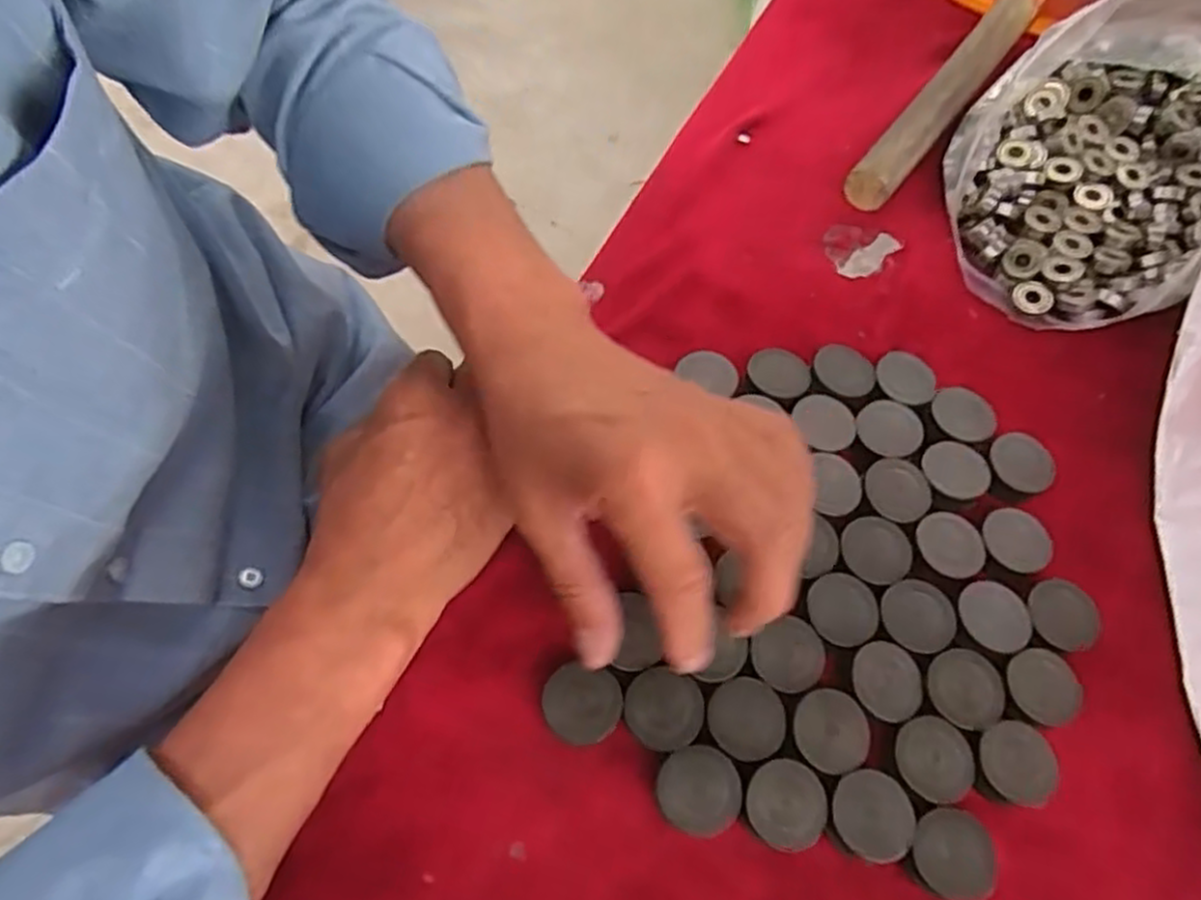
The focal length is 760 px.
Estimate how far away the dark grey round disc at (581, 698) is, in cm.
31.7
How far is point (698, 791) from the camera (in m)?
0.29
